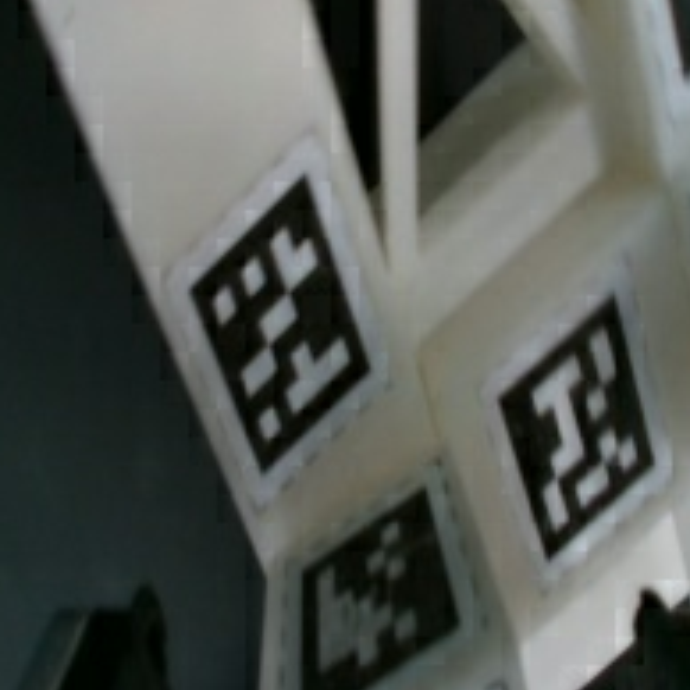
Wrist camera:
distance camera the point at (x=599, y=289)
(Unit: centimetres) 8.5cm
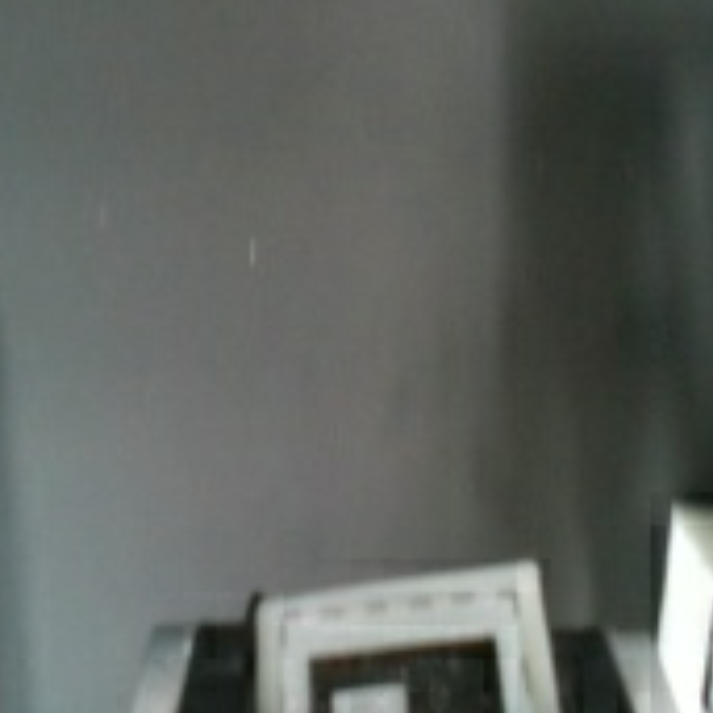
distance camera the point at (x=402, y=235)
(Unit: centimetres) 20.6cm
